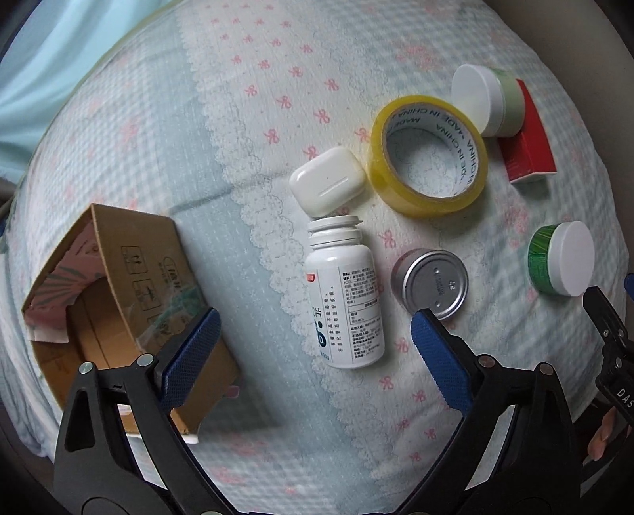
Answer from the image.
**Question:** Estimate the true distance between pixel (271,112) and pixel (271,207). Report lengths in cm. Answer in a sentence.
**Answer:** Between pixel (271,112) and pixel (271,207), the distance is 9.1 cm.

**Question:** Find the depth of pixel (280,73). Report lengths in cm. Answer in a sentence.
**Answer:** Pixel (280,73) lies at roughly 20.1 cm from the camera.

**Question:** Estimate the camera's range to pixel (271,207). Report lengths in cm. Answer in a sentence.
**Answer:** From the lens, pixel (271,207) is about 20.2 cm away.

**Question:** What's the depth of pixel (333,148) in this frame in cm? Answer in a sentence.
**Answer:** From the viewpoint of this photo, pixel (333,148) is 18.4 cm away.

